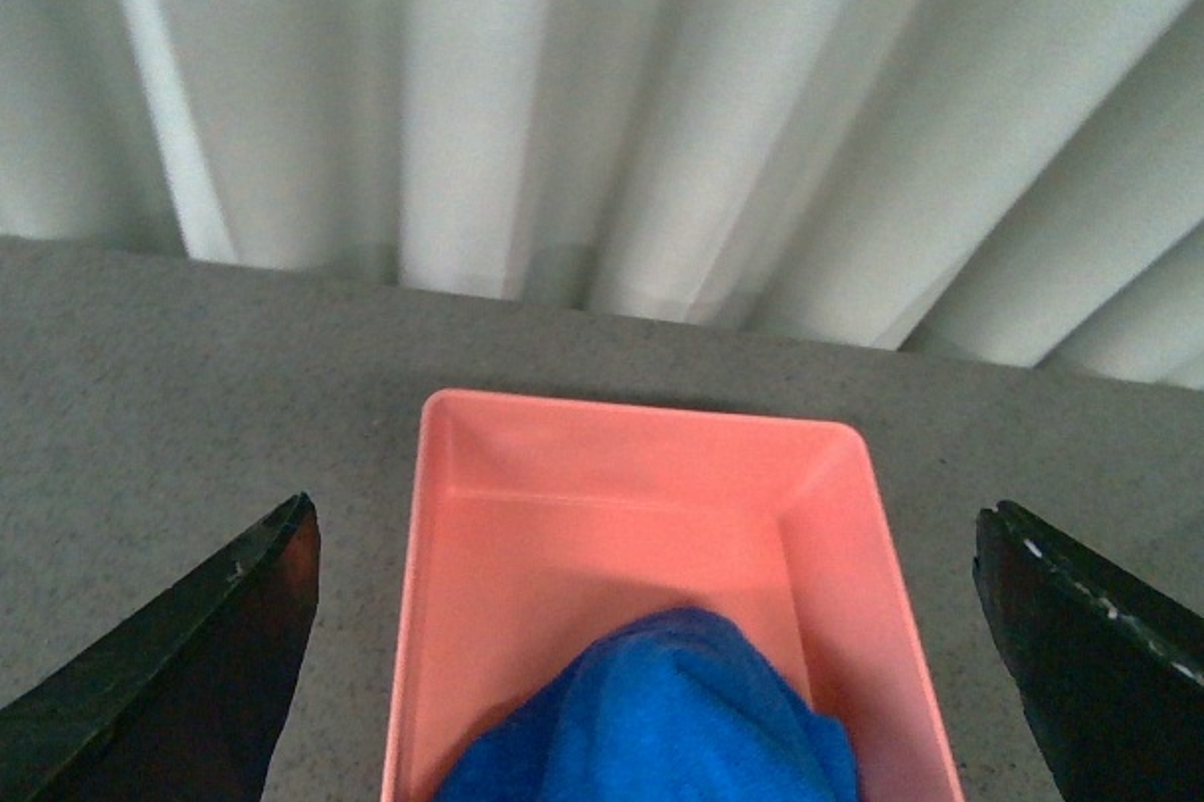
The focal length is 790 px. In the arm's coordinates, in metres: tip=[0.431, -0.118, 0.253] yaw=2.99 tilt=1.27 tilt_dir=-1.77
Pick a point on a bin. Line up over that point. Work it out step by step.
Bin: pixel (529, 533)
Spot straight below the gripper: below the image
Error right in the image ≈ 0.021 m
Error up in the image ≈ 0.188 m
Image right, in the arm's axes = (cos(yaw), sin(yaw)) = (cos(2.99), sin(2.99)) = (-0.989, 0.151)
Image up, in the arm's axes = (-sin(yaw), cos(yaw)) = (-0.151, -0.989)
Move = error right × image right + error up × image up = 0.021 × (-0.989, 0.151) + 0.188 × (-0.151, -0.989) = (-0.049, -0.183) m
Target = tip + move = (0.431, -0.118) + (-0.049, -0.183) = (0.382, -0.301) m
Length of the move = √((-0.049)² + (-0.183)²) = 0.189 m
Lined up before moving (within 0.02 m)? 0.189 ≥ 0.02, so no
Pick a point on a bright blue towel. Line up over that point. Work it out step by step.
Bright blue towel: pixel (662, 719)
Spot straight below the gripper: below the image
Error right in the image ≈ 0.072 m
Error up in the image ≈ 0.057 m
Image right, in the arm's axes = (cos(yaw), sin(yaw)) = (cos(2.99), sin(2.99)) = (-0.989, 0.151)
Image up, in the arm's axes = (-sin(yaw), cos(yaw)) = (-0.151, -0.989)
Move = error right × image right + error up × image up = 0.072 × (-0.989, 0.151) + 0.057 × (-0.151, -0.989) = (-0.080, -0.046) m
Target = tip + move = (0.431, -0.118) + (-0.080, -0.046) = (0.351, -0.164) m
Length of the move = √((-0.080)² + (-0.046)²) = 0.092 m
Lined up before moving (within 0.02 m)? 0.092 ≥ 0.02, so no
